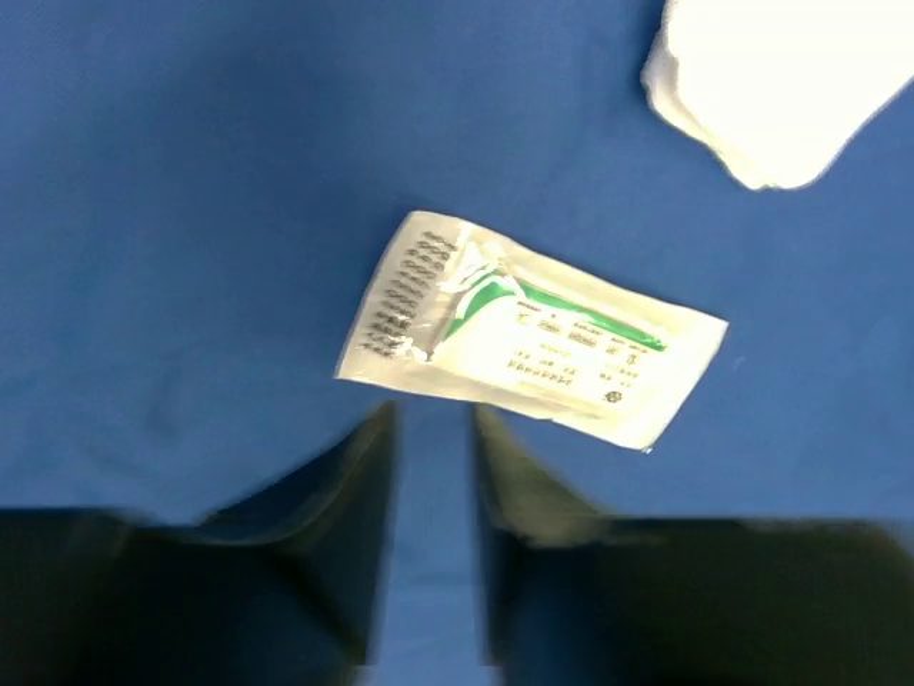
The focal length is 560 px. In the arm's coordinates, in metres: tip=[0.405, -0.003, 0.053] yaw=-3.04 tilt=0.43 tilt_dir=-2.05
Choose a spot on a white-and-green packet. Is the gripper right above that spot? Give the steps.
White-and-green packet: at (471, 317)
Going straight down, the gripper lands at: (415, 355)
Gap right in the image ~ 0.018 m
Gap up in the image ~ 0.010 m
Image right, in the arm's axes = (cos(yaw), sin(yaw)) = (cos(-3.04), sin(-3.04)) = (-0.995, -0.101)
Image up, in the arm's axes = (-sin(yaw), cos(yaw)) = (0.101, -0.995)
Move = gap right * image right + gap up * image up = 0.018 * (-0.995, -0.101) + 0.010 * (0.101, -0.995) = (-0.017, -0.012) m
New position = tip + move = (0.405, -0.003) + (-0.017, -0.012) = (0.388, -0.015) m
Distance to move = sqrt((-0.017)**2 + (-0.012)**2) = 0.021 m
Lined up (within 0.02 m)? 0.021 >= 0.02, so no
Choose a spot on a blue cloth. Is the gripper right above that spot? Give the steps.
Blue cloth: at (217, 160)
Going straight down, the gripper lands at: (415, 355)
Gap right in the image ~ -0.047 m
Gap up in the image ~ 0.061 m
Image right, in the arm's axes = (cos(yaw), sin(yaw)) = (cos(-3.04), sin(-3.04)) = (-0.995, -0.101)
Image up, in the arm's axes = (-sin(yaw), cos(yaw)) = (0.101, -0.995)
Move = gap right * image right + gap up * image up = -0.047 * (-0.995, -0.101) + 0.061 * (0.101, -0.995) = (0.053, -0.056) m
New position = tip + move = (0.405, -0.003) + (0.053, -0.056) = (0.458, -0.059) m
Distance to move = sqrt(0.053**2 + (-0.056)**2) = 0.077 m
Lined up (within 0.02 m)? 0.077 >= 0.02, so no
